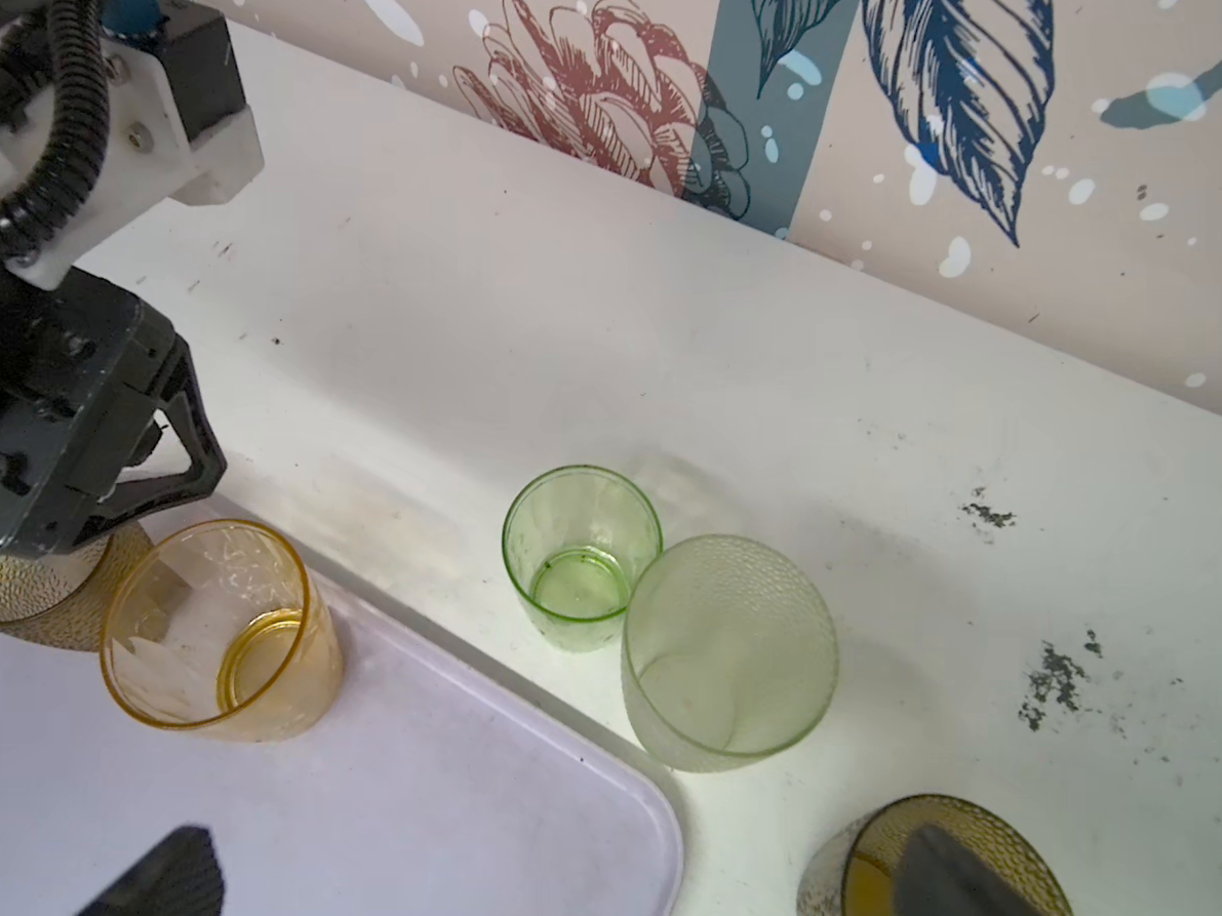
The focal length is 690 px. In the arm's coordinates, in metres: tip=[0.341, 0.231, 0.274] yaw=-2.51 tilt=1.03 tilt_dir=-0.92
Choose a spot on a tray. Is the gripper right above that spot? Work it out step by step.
Tray: pixel (448, 857)
Going straight down, the gripper lands at: (566, 909)
Offset right in the picture ~ -0.055 m
Offset up in the picture ~ 0.020 m
Picture right, in the arm's axes = (cos(yaw), sin(yaw)) = (cos(-2.51), sin(-2.51)) = (-0.807, -0.590)
Picture up, in the arm's axes = (-sin(yaw), cos(yaw)) = (0.590, -0.807)
Move = offset right * picture right + offset up * picture up = -0.055 * (-0.807, -0.590) + 0.020 * (0.590, -0.807) = (0.056, 0.016) m
New position = tip + move = (0.341, 0.231) + (0.056, 0.016) = (0.397, 0.247) m
Length of the move = sqrt(0.056**2 + 0.016**2) = 0.058 m
Lined up (within 0.02 m)? 0.058 >= 0.02, so no
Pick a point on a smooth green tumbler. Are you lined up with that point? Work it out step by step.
Smooth green tumbler: pixel (585, 536)
Going straight down, the gripper lands at: (566, 909)
Offset right in the picture ~ 0.013 m
Offset up in the picture ~ 0.168 m
Picture right, in the arm's axes = (cos(yaw), sin(yaw)) = (cos(-2.51), sin(-2.51)) = (-0.807, -0.590)
Picture up, in the arm's axes = (-sin(yaw), cos(yaw)) = (0.590, -0.807)
Move = offset right * picture right + offset up * picture up = 0.013 * (-0.807, -0.590) + 0.168 * (0.590, -0.807) = (0.089, -0.143) m
New position = tip + move = (0.341, 0.231) + (0.089, -0.143) = (0.430, 0.088) m
Length of the move = sqrt(0.089**2 + (-0.143)**2) = 0.168 m
Lined up (within 0.02 m)? 0.168 >= 0.02, so no
